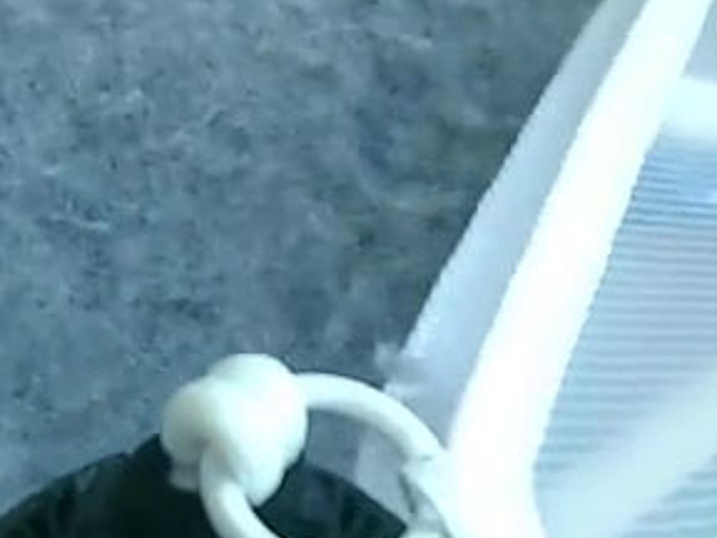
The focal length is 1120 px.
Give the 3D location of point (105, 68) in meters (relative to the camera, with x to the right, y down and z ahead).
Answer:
(-0.046, -0.037, 0.202)

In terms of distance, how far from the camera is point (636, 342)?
0.220 meters

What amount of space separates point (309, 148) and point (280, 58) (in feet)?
0.063

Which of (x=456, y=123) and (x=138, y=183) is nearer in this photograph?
(x=138, y=183)

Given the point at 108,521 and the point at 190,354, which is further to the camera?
the point at 190,354

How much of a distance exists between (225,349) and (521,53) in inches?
3.67

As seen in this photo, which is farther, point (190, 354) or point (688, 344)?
point (688, 344)

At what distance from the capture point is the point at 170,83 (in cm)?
20.6

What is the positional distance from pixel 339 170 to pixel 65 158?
5.1cm

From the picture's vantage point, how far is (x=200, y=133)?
20.5 cm

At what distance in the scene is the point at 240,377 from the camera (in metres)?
0.098

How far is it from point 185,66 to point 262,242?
37mm

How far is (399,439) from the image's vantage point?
0.347 ft

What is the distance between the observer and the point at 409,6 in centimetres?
23.1

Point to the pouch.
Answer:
(566, 247)

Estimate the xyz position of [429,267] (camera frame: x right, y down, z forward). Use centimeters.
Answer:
(1.3, 0.0, 21.3)

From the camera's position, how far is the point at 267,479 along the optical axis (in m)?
0.097

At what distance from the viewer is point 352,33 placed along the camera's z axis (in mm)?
224
